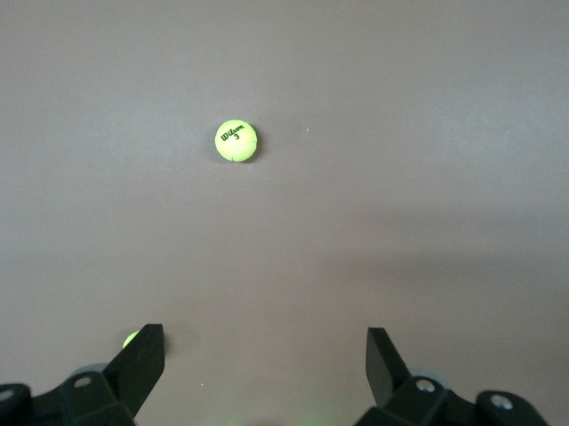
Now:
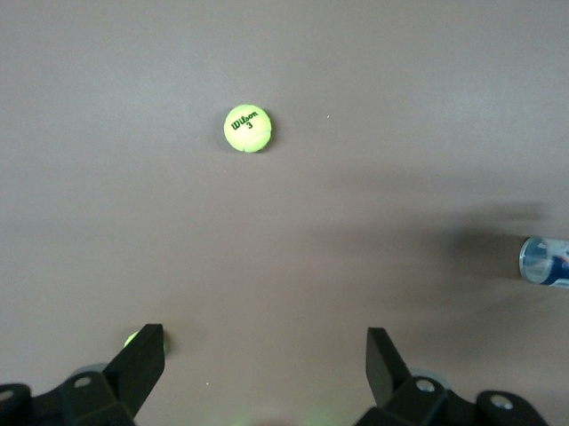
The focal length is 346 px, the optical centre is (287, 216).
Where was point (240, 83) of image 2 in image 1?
[229, 102]
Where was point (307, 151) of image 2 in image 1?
[290, 160]
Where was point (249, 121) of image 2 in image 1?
[236, 133]
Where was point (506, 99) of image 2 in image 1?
[466, 109]
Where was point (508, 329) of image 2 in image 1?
[489, 324]
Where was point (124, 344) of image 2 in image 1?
[124, 345]
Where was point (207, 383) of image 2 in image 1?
[203, 385]
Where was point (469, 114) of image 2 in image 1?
[435, 123]
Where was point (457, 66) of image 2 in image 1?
[420, 81]
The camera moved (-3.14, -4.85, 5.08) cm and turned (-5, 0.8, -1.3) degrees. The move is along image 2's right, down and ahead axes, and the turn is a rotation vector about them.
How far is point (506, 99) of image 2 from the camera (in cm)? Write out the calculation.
Match in image 1: (466, 109)
Lens distortion: small
With the camera's turn undone = (466, 109) rotated by (5, -0.8, 1.3) degrees = (468, 80)
Disparity in x = 468 - 506 = -38 px
Pixels from centre = 468 - 287 = 181 px
Depth = (focal length · move right - pixels from centre · move ahead) / disparity = (346 · (-3.14) - 181 · 5.08) / (-38) = (-1086.44 - 919.48) / (-38) = -2005.92 / (-38) = 52.8 cm
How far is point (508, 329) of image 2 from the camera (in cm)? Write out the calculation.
Match in image 1: (489, 324)
Lens distortion: small
With the camera's turn undone = (489, 324) rotated by (5, -0.8, 1.3) degrees = (476, 295)
Disparity in y = 295 - 329 = -34 px
Pixels from centre = 295 - 216 = 79 px
Depth = (focal length · move down - pixels from centre · move ahead) / disparity = (346 · (-4.85) - 79 · 5.08) / (-34) = (-1678.1 - 401.32) / (-34) = -2079.42 / (-34) = 61.2 cm
